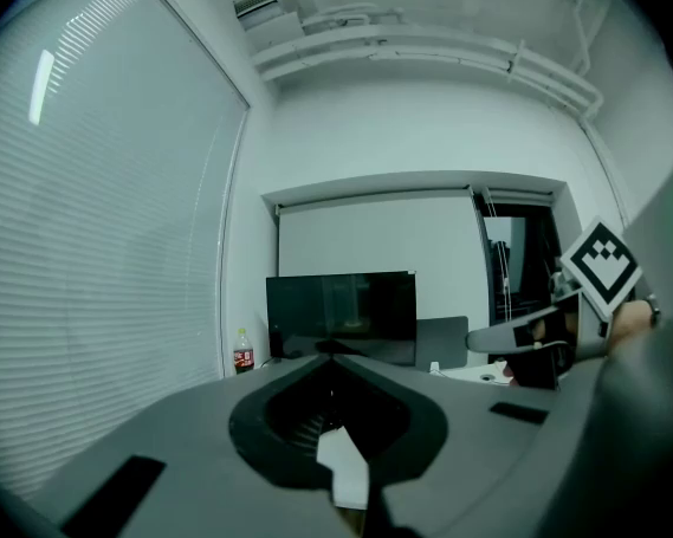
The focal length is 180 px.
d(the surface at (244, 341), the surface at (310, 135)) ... 129.4 centimeters
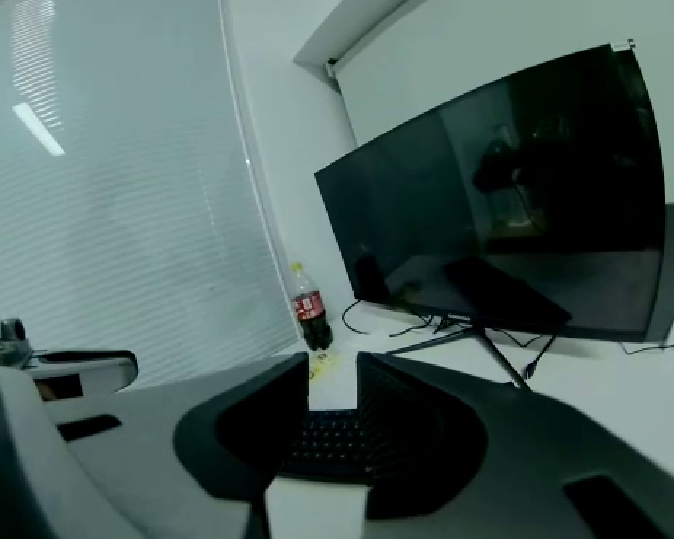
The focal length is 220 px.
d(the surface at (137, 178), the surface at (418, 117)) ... 68.7 centimeters
